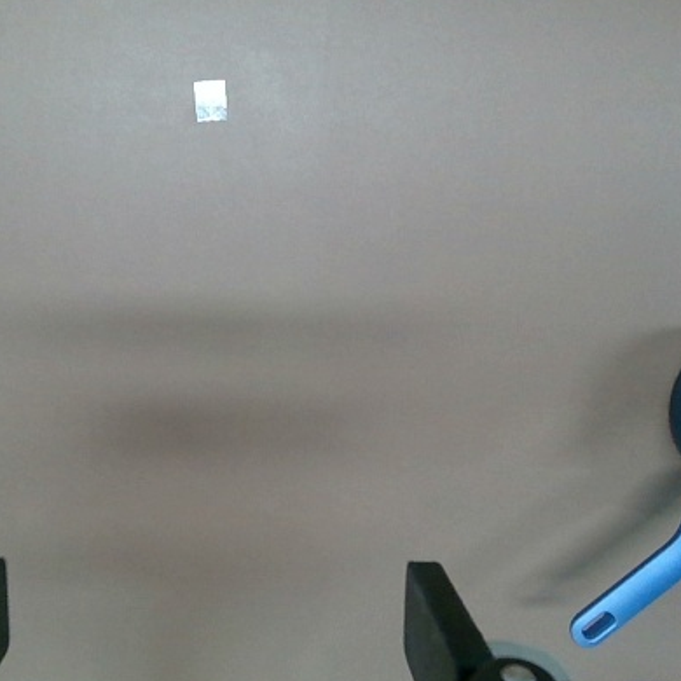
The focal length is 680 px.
In the tool frame, the up-or-down offset from the tool line to the small pale tape square at 208,100 is 20.2 centimetres up.
Only counting the approach direction, the small pale tape square at 208,100 is forward of the fingertip plane by 39.5 centimetres.
Horizontally, the small pale tape square at 208,100 is offset from the gripper to the left.
